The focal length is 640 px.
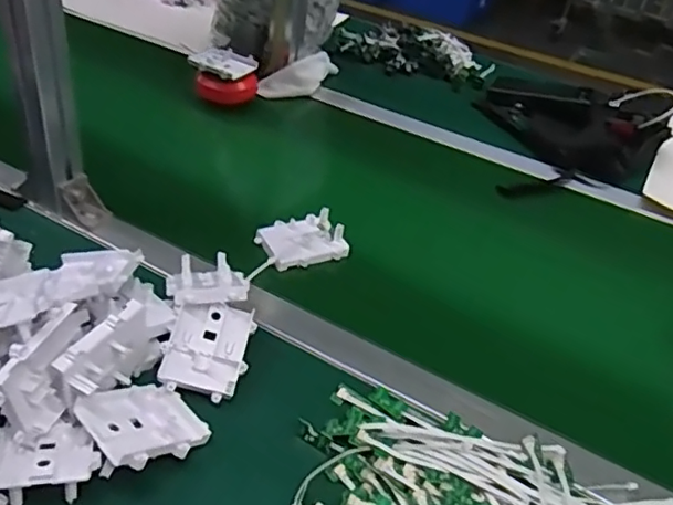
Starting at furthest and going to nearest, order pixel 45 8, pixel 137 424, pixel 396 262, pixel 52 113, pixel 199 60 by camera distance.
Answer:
1. pixel 396 262
2. pixel 199 60
3. pixel 52 113
4. pixel 45 8
5. pixel 137 424

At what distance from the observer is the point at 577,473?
497 millimetres

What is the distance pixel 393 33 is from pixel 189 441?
2.777 ft

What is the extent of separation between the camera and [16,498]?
407 millimetres

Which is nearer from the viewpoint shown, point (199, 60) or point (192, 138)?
point (199, 60)

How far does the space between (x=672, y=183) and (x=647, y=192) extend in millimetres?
57

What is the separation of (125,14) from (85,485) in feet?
3.476

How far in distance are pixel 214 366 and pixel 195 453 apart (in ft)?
0.233

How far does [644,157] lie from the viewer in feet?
2.910

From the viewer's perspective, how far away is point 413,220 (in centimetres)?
101.5

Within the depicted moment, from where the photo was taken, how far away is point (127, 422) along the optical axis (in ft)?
1.466

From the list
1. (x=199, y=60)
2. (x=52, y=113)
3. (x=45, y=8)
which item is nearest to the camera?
(x=45, y=8)

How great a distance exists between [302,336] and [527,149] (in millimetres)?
519

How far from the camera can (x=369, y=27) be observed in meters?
1.120

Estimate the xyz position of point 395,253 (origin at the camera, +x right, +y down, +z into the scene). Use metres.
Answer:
(0.096, 0.001, 1.071)

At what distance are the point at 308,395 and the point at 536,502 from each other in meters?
0.181

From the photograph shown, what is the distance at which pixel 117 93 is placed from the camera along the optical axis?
1.042 meters

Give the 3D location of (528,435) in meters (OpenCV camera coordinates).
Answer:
(0.149, 0.143, 0.512)

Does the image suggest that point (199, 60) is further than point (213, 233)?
No

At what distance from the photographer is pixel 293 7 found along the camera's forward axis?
88.5 centimetres

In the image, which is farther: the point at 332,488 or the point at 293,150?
the point at 293,150

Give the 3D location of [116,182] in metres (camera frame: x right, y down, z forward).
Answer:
(-0.365, -0.116, 1.047)

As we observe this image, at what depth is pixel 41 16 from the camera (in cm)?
53.5
